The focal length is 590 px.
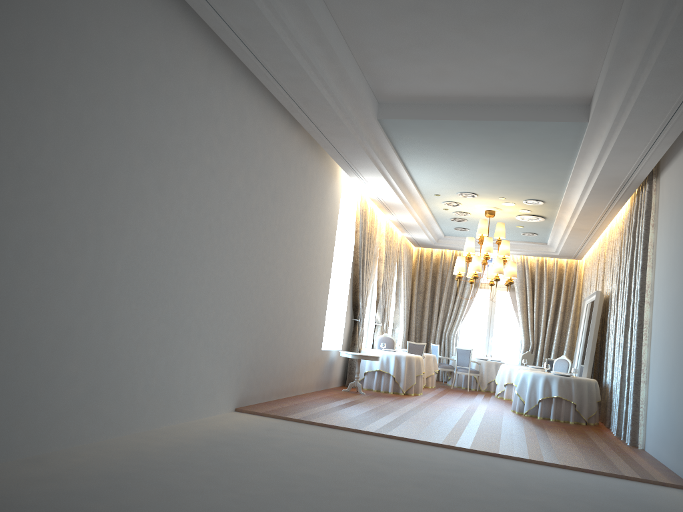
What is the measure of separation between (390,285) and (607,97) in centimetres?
924

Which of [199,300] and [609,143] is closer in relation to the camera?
[199,300]

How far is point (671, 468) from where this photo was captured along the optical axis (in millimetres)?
7174

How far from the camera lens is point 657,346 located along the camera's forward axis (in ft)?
27.4

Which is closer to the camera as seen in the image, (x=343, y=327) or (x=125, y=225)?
(x=125, y=225)

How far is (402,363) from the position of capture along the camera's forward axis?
12472 mm

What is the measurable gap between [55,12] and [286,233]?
16.5 feet

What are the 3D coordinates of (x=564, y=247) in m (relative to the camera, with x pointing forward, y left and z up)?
(15.64, -5.90, 0.24)

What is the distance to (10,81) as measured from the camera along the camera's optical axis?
4024 mm

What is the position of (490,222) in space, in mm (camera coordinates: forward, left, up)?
(14939, -3765, 851)

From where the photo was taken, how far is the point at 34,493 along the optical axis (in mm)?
3677

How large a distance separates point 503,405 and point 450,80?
7.88m

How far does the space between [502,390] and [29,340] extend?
40.2 feet

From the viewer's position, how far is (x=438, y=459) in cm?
630

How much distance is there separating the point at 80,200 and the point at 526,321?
1500cm

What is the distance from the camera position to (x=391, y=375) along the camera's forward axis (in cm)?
1241

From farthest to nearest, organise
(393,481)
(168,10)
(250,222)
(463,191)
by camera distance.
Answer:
(463,191) > (250,222) > (168,10) > (393,481)

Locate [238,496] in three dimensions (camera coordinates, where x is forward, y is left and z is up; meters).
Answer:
(4.13, 0.72, -1.68)

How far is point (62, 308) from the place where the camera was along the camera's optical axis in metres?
4.66

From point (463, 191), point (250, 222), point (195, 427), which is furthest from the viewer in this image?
point (463, 191)

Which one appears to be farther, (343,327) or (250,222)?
(343,327)

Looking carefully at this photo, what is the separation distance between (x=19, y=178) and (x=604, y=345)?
11418 mm

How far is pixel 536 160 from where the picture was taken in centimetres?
970
